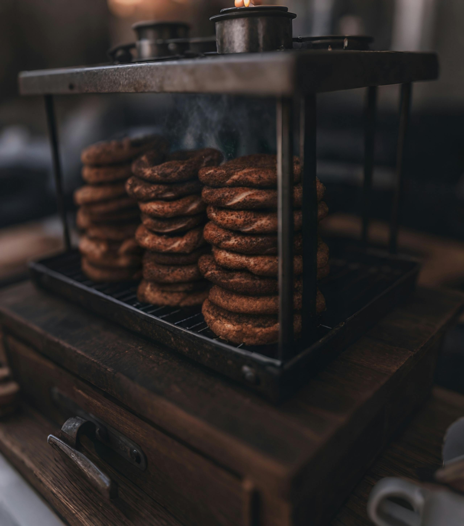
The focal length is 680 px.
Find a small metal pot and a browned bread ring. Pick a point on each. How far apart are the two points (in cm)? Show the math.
Small metal pot: pixel (254, 29), depth ≈ 59.9 cm
Browned bread ring: pixel (256, 219), depth ≈ 60.1 cm
Offset across the image ≈ 16.7 cm
Depth offset = 60.1 − 59.9 = 0.2 cm
Total distance = √(offset across the image² + depth offset²) = √(16.7² + 0.2²) = 16.7 cm
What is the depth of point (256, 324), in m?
0.620
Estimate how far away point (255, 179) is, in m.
0.603
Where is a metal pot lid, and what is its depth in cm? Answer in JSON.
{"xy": [254, 12], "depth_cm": 59.2}
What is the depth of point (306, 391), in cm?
58.5
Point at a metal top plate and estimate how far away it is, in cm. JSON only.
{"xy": [240, 75], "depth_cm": 50.8}
